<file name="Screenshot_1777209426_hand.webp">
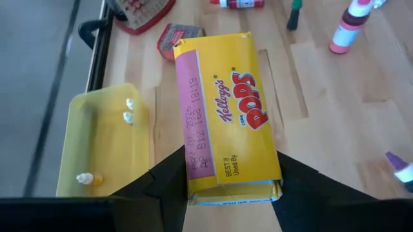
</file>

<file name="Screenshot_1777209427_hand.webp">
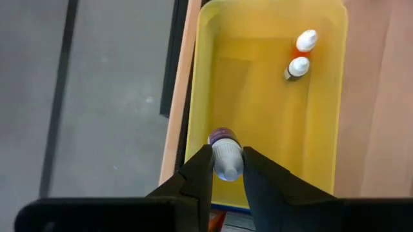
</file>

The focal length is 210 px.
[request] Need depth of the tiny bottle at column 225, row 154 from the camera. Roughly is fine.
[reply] 103 millimetres
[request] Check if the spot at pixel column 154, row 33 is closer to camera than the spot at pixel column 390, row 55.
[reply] no
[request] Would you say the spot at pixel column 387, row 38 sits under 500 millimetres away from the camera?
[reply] yes
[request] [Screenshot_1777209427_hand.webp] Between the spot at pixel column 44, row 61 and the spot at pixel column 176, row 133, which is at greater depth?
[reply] the spot at pixel column 44, row 61
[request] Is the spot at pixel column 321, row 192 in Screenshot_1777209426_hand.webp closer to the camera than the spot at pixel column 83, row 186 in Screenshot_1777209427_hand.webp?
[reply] yes
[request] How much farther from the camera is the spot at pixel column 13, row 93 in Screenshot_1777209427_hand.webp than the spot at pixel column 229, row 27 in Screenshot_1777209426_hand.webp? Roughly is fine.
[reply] 933 millimetres
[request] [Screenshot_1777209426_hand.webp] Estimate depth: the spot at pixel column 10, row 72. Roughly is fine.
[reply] 1826 millimetres
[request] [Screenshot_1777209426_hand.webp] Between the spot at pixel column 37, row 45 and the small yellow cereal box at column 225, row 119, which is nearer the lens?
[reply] the small yellow cereal box at column 225, row 119
